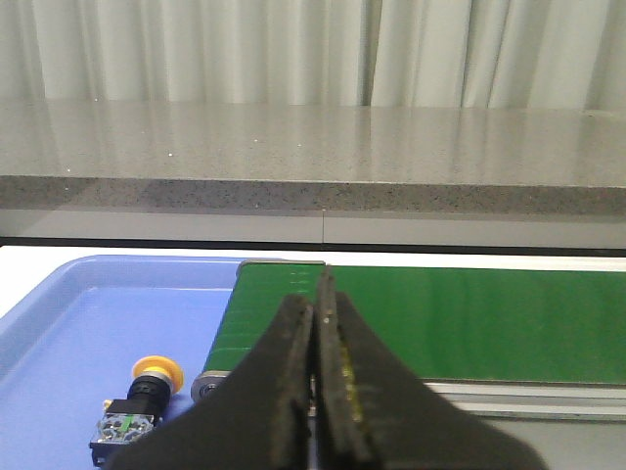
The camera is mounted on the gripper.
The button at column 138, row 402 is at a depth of 33.3 cm.
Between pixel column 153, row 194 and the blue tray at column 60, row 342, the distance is 20.9 cm.
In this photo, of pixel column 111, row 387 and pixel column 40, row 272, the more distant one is pixel column 40, row 272.
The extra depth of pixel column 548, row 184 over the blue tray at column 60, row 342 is 15.4 cm.
